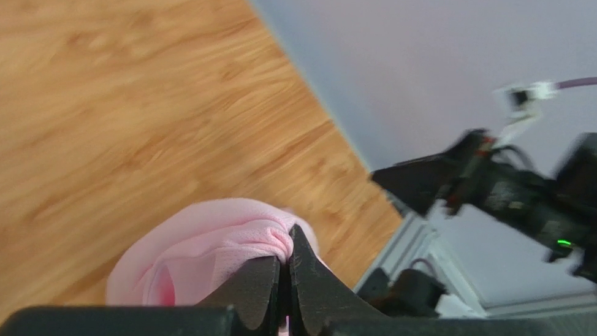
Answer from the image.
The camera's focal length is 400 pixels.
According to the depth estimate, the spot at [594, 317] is 71.7 centimetres from the camera.
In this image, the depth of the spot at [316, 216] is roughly 69.3 centimetres.
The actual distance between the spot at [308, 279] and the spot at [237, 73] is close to 66.1 centimetres.
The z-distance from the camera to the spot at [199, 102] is 63.8 centimetres.
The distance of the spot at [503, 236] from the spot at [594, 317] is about 20.0 centimetres.
